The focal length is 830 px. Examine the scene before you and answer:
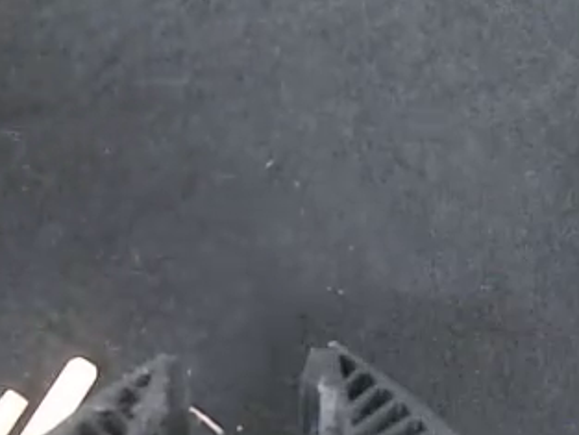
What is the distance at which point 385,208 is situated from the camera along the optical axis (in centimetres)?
16.5

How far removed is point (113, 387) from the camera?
0.398 ft

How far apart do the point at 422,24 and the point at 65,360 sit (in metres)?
0.098

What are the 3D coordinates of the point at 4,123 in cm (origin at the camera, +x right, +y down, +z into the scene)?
(-5.6, -1.9, 16.7)

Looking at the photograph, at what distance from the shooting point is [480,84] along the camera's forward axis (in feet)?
0.567

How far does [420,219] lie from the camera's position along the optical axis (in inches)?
6.46

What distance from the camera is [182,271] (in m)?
0.160

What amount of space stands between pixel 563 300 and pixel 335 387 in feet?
0.195

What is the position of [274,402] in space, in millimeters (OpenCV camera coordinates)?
(-3, 34, 153)

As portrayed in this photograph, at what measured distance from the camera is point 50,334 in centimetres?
15.5

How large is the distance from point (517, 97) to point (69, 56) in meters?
0.091

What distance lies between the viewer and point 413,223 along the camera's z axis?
0.164 metres

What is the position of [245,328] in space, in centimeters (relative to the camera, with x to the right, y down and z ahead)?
(-0.8, 2.1, 15.7)

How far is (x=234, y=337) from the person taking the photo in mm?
156

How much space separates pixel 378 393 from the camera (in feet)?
0.394

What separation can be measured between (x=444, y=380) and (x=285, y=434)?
0.103 ft

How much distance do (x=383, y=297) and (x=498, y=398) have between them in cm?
2.9
